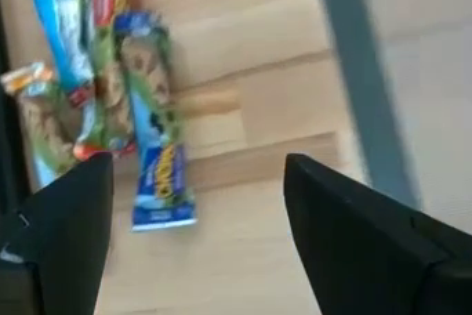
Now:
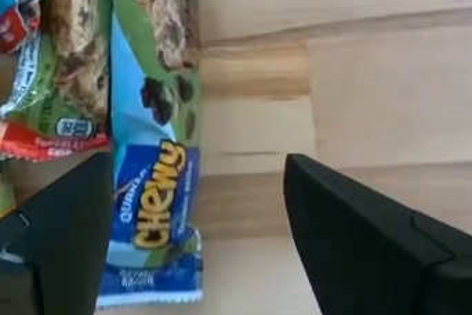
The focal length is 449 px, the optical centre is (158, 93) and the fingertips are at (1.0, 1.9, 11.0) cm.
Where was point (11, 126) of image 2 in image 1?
[85, 146]
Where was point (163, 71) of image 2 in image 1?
[158, 109]
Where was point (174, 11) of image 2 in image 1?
[160, 78]
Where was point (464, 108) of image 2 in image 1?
[320, 105]
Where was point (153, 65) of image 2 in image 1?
[153, 106]
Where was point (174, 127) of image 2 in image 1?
[167, 136]
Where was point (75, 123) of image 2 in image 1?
[117, 141]
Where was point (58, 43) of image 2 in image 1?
[105, 101]
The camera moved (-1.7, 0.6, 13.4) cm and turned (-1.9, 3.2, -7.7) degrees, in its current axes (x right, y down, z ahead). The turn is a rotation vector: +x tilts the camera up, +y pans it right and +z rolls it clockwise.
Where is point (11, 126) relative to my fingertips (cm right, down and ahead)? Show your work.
Match in image 1: (85, 146)
Lens distortion: small
Corrected for the turn = (85, 146) rotated by (1.9, -3.2, 7.7) degrees = (54, 119)
Parallax in x = 54 − 11 = 43 px
Pixels from centre = 54 − 158 = -104 px
Depth = (focal length × move right − pixels from centre × move ahead) ÷ parallax = (449 × (-1.7) − (-104) × 13.4) ÷ 43 = (-763.3 − (-1393.6)) ÷ 43 = 630.3 ÷ 43 = 14.7 cm
Right of the camera = (x − centre x) × depth ÷ focal length = (11 − 158) × 14.7 ÷ 449 = -4.8 cm
Down from the camera = (y − centre y) × depth ÷ focal length = (126 − 93) × 14.7 ÷ 449 = 1.1 cm
Offset = (right, down, depth) − fingertips = (-4.8, 1.1, 14.7) − (1.0, 1.9, 11.0) = (-5.8, -0.8, 3.7) cm
Is that point where the fingertips would close? no
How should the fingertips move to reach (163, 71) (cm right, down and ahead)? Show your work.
Match in image 1: (158, 109)
Lens distortion: small
Corrected for the turn = (158, 109) rotated by (1.9, -3.2, 7.7) degrees = (132, 92)
Parallax in x = 132 − 163 = -31 px
Pixels from centre = 132 − 158 = -26 px
Depth = (focal length × move right − pixels from centre × move ahead) ÷ parallax = (449 × (-1.7) − (-26) × 13.4) ÷ (-31) = (-763.3 − (-348.4)) ÷ (-31) = -414.9 ÷ (-31) = 13.4 cm
Right of the camera = (x − centre x) × depth ÷ focal length = (163 − 158) × 13.4 ÷ 449 = 0.1 cm
Down from the camera = (y − centre y) × depth ÷ focal length = (71 − 93) × 13.4 ÷ 449 = -0.7 cm
Offset = (right, down, depth) − fingertips = (0.1, -0.7, 13.4) − (1.0, 1.9, 11.0) = (-0.9, -2.6, 2.4) cm
Is that point where the fingertips would close? no
